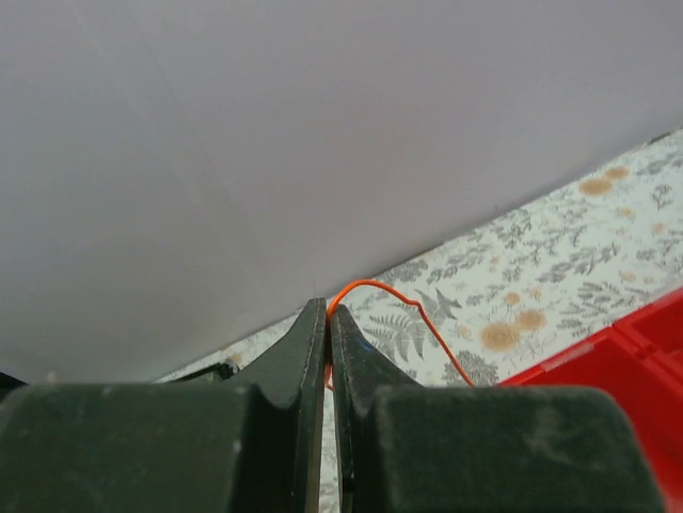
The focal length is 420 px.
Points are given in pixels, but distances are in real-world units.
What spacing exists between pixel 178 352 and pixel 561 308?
0.50 meters

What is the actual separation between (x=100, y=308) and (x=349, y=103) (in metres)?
0.39

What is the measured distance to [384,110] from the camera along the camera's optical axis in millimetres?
478

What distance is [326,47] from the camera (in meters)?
0.42

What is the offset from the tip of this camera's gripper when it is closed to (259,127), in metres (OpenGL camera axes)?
(-0.077, 0.160, -0.298)

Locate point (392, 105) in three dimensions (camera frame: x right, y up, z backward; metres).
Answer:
(0.068, 0.177, -0.477)

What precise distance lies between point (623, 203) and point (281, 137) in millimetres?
456

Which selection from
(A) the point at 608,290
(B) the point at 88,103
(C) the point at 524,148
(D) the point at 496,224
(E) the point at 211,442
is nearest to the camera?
(E) the point at 211,442

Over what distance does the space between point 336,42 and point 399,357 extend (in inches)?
13.88

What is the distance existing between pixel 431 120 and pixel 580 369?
315 millimetres

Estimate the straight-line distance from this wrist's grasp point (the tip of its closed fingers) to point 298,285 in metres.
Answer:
0.44

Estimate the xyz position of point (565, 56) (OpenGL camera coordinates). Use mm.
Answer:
(284, 250, -507)

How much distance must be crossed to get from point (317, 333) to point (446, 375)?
387mm

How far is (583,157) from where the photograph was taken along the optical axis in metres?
0.61

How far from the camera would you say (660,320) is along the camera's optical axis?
35.6 centimetres

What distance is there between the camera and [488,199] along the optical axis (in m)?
0.60

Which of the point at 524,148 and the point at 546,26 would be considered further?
the point at 524,148

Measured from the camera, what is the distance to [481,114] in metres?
0.52

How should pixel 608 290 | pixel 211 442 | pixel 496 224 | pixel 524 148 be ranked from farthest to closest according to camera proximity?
pixel 496 224 > pixel 524 148 > pixel 608 290 > pixel 211 442

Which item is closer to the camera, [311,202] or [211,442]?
[211,442]

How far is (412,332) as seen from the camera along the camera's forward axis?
0.52m

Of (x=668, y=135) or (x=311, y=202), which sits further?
(x=668, y=135)

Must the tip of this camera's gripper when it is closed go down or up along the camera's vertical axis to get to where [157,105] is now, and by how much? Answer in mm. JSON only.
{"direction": "up", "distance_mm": 169}

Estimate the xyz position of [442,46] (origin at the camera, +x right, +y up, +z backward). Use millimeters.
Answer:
(120, 234, -456)

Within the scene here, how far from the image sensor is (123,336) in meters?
0.55

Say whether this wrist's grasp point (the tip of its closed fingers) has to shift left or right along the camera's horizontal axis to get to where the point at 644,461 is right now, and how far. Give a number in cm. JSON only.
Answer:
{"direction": "right", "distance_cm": 2.5}

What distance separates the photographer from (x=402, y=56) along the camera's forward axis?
1.473ft
